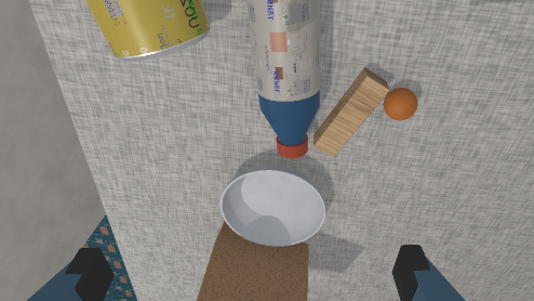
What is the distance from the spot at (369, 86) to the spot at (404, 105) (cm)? 3.5
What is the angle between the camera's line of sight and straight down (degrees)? 35
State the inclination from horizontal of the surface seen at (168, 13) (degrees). 42
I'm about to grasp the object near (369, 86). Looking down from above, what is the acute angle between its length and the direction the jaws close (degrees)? 61
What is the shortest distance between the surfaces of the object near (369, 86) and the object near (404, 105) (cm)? 0.5
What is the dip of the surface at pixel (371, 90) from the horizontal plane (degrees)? 0
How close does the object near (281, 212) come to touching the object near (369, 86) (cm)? 3.4
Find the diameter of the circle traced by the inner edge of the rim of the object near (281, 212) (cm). 11.2
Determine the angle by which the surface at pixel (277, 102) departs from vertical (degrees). 73
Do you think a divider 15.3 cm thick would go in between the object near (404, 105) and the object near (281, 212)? no
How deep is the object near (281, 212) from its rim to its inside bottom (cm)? 3.0
